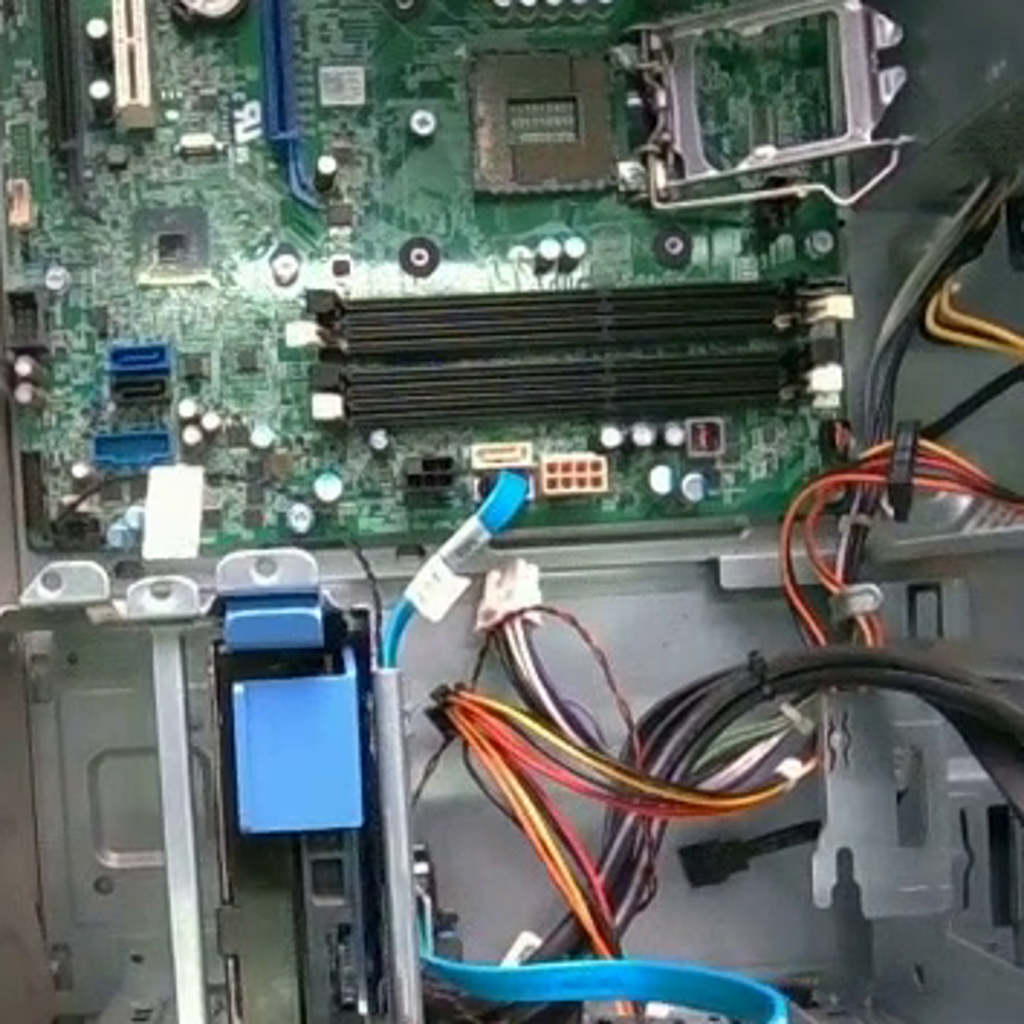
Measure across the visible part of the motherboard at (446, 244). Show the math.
Actual size: about 24.2 cm
Opposite edges: (4, 244), (840, 244)
Size in pixels = 840 - 4 = 836 px
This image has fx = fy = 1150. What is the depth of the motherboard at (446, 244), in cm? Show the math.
Depth = focal length * actual size / size in pixels = 1150 * 24.2 / 836 = 33.3 cm
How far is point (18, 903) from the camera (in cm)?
31.2
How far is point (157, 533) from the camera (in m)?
0.270
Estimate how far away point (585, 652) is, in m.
0.346
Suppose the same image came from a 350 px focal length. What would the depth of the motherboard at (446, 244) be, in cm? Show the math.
Depth = focal length * actual size / size in pixels = 350 * 24.2 / 836 = 10.1 cm
